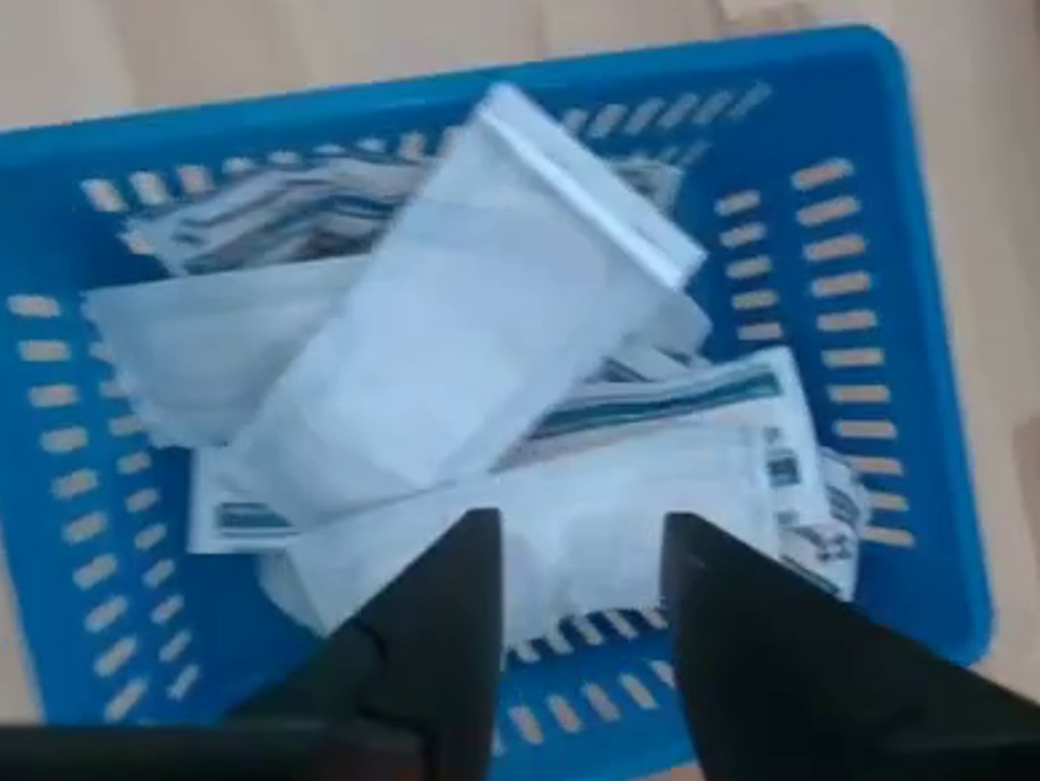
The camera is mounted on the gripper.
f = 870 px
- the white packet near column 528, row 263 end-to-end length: 8 centimeters
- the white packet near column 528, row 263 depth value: 13 centimeters
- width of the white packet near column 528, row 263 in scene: 4 centimeters
